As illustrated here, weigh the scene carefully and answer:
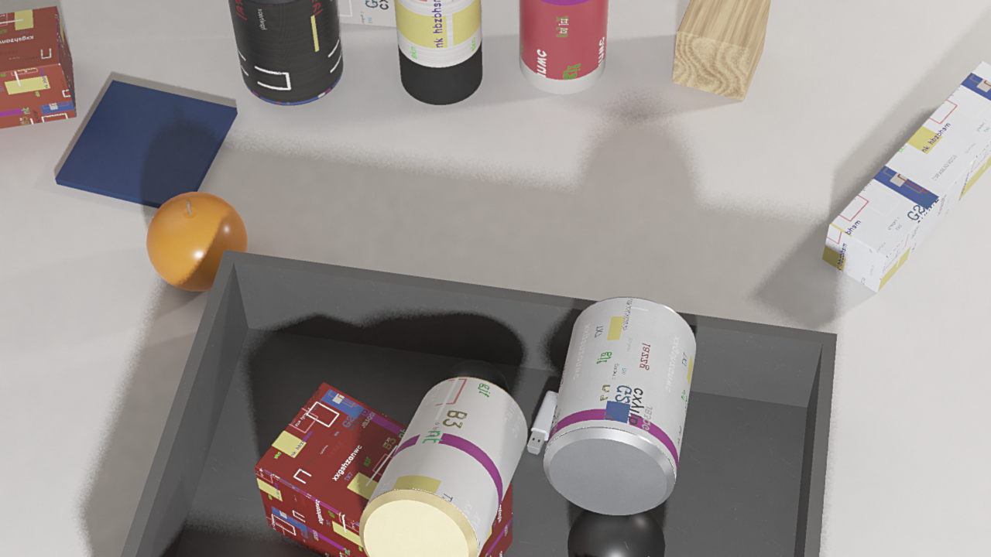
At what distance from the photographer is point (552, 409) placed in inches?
43.65

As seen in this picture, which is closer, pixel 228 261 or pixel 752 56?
pixel 228 261

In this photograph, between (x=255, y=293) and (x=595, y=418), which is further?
(x=255, y=293)

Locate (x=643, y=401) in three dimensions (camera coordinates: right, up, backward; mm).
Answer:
(82, -68, -981)

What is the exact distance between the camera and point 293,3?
1.197m

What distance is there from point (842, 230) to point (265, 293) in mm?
375

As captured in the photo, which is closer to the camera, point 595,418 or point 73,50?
point 595,418

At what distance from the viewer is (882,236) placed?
1154 mm

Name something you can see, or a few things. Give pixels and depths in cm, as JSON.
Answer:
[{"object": "cube", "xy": [721, 45], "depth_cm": 124.2}, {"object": "can", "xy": [447, 473], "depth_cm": 94.9}]

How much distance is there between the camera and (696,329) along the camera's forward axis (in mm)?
1074

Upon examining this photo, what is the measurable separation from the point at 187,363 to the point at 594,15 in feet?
1.257

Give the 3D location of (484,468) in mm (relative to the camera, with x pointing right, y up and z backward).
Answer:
(-6, -104, -970)

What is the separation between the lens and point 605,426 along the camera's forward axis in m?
0.964

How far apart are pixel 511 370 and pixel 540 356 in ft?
0.079

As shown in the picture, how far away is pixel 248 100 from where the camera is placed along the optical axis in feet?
4.216

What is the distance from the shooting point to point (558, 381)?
3.723 feet

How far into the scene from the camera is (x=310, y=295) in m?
1.119

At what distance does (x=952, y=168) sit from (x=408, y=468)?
45.8cm
